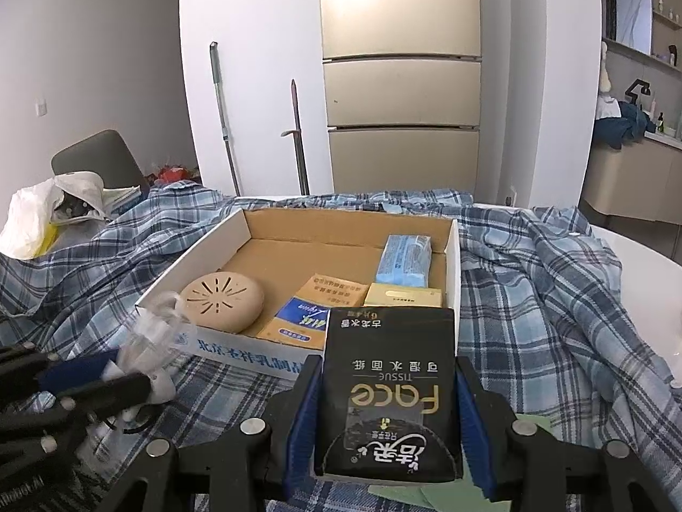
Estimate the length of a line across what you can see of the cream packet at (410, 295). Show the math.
True size ~ 5.7 cm
Edges: (367, 294), (443, 296)
Size in pixels = sqrt((443 - 367)**2 + (296 - 294)**2) = 76 px
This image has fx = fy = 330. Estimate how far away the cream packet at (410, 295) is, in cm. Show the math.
Distance from the camera = focal length * true size / size in pixels = 330 * 5.7 / 76 = 24.8 cm
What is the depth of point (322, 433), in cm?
9.3
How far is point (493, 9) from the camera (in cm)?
110.0
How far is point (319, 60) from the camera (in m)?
1.299
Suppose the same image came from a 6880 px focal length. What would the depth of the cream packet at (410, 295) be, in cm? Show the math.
Distance from the camera = focal length * true size / size in pixels = 6880 * 5.7 / 76 = 516.0 cm
